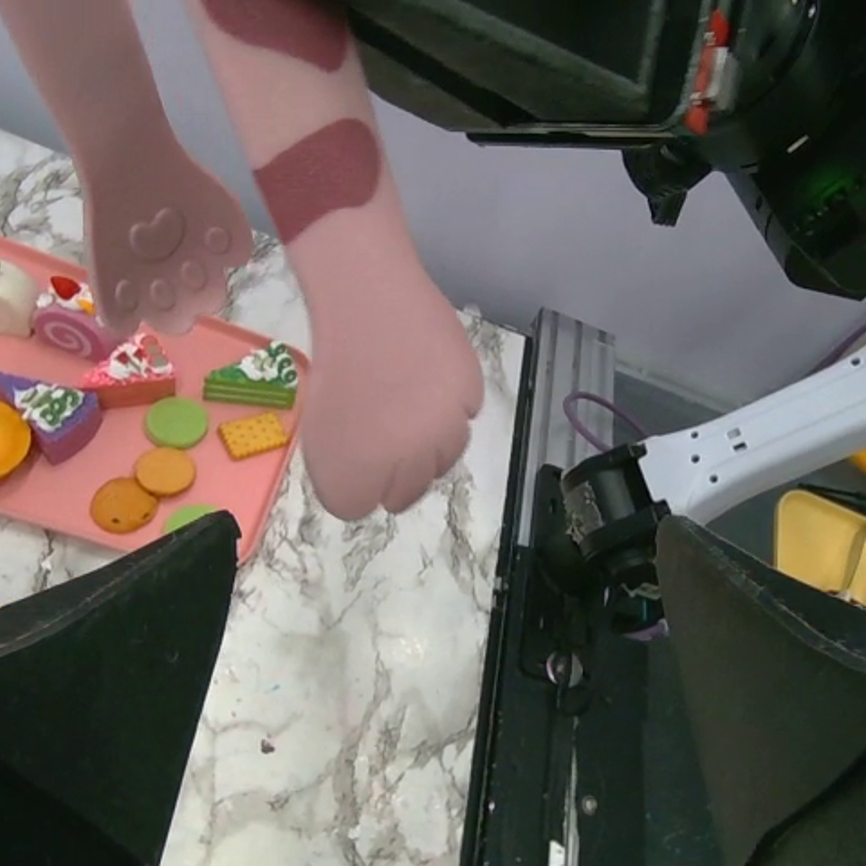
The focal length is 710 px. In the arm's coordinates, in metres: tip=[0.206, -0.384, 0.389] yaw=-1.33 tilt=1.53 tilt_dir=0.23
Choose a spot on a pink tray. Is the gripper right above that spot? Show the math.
Pink tray: pixel (44, 495)
Going straight down, the gripper lands at: (244, 824)
Error right in the picture: about -0.172 m
Error up in the picture: about 0.187 m
Picture right, in the arm's axes = (cos(yaw), sin(yaw)) = (cos(-1.33), sin(-1.33)) = (0.238, -0.971)
Picture up, in the arm's axes = (-sin(yaw), cos(yaw)) = (0.971, 0.238)
Move = error right * picture right + error up * picture up = -0.172 * (0.238, -0.971) + 0.187 * (0.971, 0.238) = (0.141, 0.212) m
Goal = tip + move = (0.206, -0.384) + (0.141, 0.212) = (0.347, -0.172) m
Distance to move = sqrt(0.141^2 + 0.212^2) = 0.255 m
Lined up (within 0.02 m)? 0.255 >= 0.02, so no
